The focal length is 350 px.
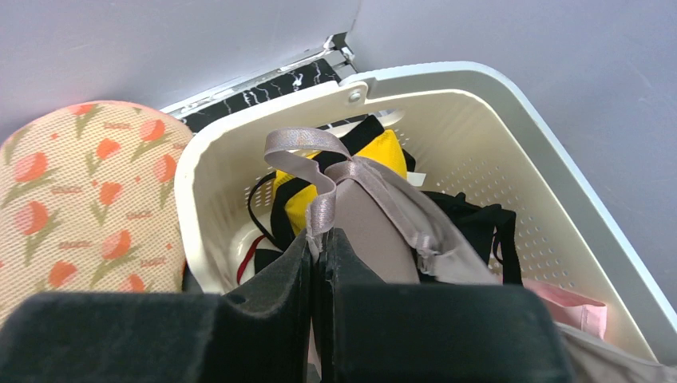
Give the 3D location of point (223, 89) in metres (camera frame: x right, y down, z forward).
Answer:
(-0.145, -0.132, 0.434)

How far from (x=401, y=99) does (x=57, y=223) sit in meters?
0.31

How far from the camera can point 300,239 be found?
12.4cm

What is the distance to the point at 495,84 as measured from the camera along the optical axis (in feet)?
0.89

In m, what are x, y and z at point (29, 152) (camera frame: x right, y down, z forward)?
(-0.275, -0.038, 0.305)

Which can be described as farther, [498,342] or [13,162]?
[13,162]

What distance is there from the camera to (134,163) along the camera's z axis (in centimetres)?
33.6

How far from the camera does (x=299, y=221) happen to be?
288 mm

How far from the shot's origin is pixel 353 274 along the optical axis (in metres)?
0.09

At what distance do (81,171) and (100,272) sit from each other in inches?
3.88

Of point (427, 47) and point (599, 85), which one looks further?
point (427, 47)

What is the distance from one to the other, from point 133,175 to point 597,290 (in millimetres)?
412

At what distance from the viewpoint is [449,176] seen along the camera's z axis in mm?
347

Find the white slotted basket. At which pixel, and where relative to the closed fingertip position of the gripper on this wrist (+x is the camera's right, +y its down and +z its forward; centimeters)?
(239, 136), offset (-5.2, -5.3, 6.1)

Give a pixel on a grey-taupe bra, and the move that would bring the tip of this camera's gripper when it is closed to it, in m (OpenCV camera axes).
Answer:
(375, 223), offset (0.029, -0.001, 0.044)

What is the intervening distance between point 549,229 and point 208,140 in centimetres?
26.6

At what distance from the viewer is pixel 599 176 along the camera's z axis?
0.32m

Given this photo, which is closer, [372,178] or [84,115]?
[372,178]

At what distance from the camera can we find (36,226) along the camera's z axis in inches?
11.35
